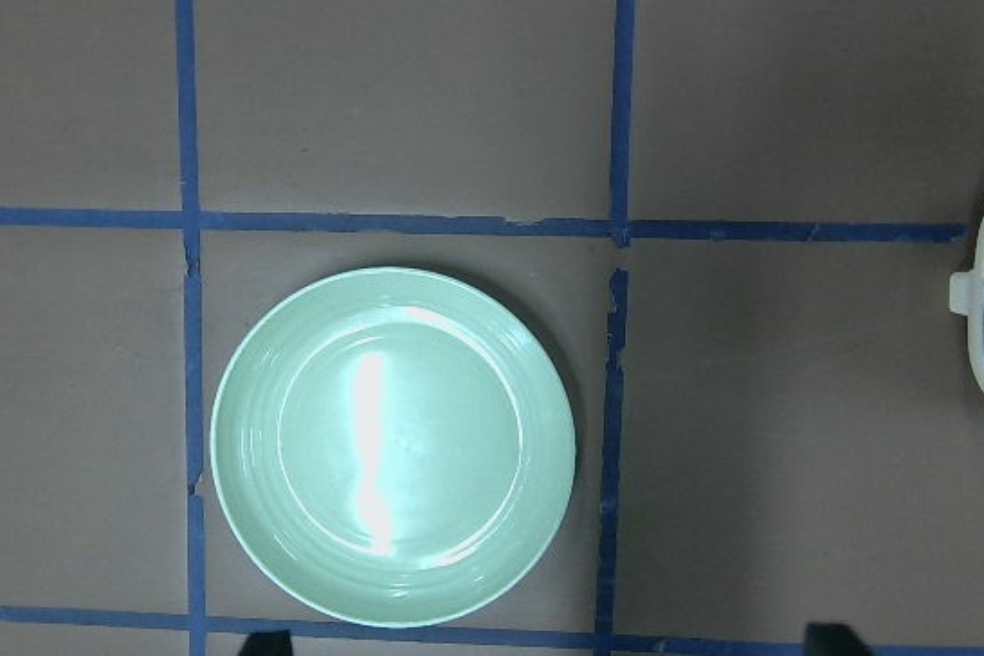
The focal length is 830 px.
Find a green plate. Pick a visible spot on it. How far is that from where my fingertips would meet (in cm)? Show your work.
Where the fingertips would meet: at (541, 646), depth ≈ 16.0 cm
Green plate: at (391, 446), depth ≈ 48.1 cm
Forward = object depth - fingertip depth = 48.1 - 16.0 = 32.1 cm
Right of the fingertips ≈ -6.3 cm
Down from the fingertips ≈ 0.1 cm
Straight-line distance = sqrt(forward^2 + right^2 + down^2) = sqrt(32.1^2 + (-6.3)^2 + 0.1^2) = 32.7 cm
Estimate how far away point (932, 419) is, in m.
0.468
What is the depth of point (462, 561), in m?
0.483
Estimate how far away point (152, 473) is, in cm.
49.6
